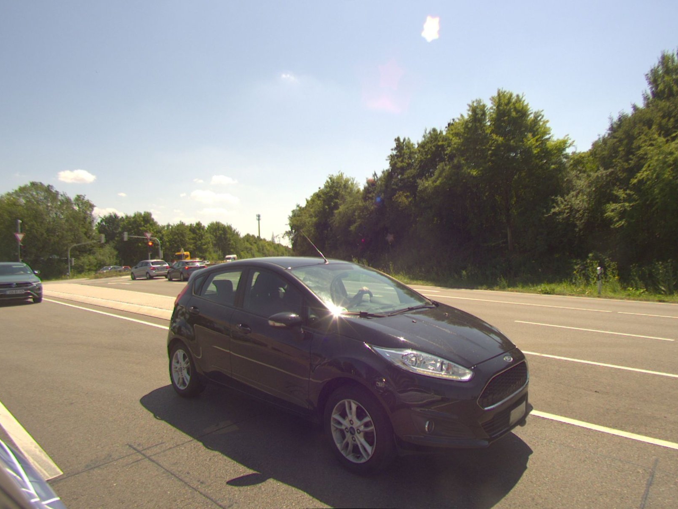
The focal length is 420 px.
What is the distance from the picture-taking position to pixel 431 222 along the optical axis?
96.9 ft

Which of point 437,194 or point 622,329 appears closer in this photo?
point 622,329

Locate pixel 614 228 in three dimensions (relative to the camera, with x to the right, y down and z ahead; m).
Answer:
(12.86, -1.19, 19.30)

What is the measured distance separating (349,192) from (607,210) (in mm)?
30408

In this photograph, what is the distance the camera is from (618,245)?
21122mm

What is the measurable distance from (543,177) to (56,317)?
24466mm

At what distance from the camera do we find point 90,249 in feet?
252

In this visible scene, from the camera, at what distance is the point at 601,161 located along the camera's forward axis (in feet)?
72.9

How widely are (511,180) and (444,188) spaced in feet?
12.6

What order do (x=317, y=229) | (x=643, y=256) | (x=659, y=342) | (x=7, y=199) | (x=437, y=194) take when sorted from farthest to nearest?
(x=7, y=199)
(x=317, y=229)
(x=437, y=194)
(x=643, y=256)
(x=659, y=342)

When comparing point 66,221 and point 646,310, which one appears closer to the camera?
point 646,310

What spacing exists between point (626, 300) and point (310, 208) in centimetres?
4460

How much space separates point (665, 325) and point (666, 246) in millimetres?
12436

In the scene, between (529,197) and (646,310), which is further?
(529,197)

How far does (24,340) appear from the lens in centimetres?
841

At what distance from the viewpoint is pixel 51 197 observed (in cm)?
7279

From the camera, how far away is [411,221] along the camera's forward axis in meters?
34.0

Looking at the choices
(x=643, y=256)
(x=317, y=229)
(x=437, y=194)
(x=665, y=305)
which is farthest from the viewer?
(x=317, y=229)

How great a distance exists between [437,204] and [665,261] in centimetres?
1221

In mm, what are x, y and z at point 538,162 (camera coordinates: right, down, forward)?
(11658, -5191, 24196)

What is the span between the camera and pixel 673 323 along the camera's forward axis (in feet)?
31.2

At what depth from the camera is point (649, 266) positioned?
18756mm

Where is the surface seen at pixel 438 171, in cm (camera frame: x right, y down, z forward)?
(744, -597, 3119)
